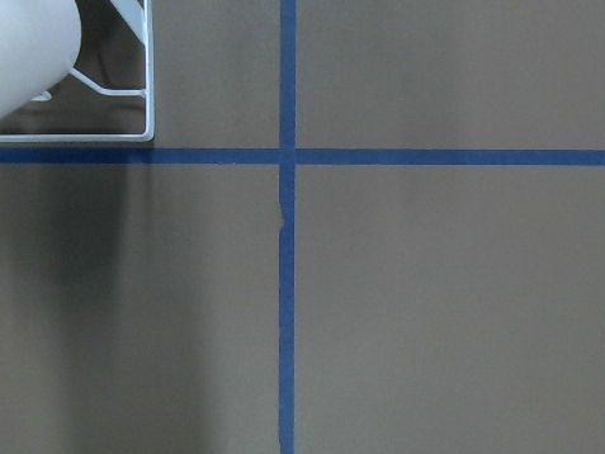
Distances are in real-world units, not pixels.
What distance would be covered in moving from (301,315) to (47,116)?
0.651ft

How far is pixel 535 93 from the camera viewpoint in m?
0.373

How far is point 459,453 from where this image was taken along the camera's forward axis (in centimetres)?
37.0

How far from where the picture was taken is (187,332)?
367 mm

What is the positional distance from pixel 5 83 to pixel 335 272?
21.2 centimetres

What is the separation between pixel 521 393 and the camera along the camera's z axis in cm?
37.1

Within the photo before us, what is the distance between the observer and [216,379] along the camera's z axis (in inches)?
14.47

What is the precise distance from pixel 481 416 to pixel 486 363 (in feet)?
0.114

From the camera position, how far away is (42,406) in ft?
1.199

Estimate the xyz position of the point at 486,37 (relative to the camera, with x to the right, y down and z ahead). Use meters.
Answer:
(0.116, -0.120, 0.374)

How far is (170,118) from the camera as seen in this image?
1.210 feet

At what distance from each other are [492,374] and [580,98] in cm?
18.5

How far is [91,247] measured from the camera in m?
0.367

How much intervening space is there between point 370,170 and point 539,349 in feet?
0.519

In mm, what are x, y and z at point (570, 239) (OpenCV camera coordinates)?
(171, 8, 371)

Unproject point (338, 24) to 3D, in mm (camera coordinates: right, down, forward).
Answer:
(22, -126, 372)

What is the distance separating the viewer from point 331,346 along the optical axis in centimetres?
36.9

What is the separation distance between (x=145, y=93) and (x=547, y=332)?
295 mm
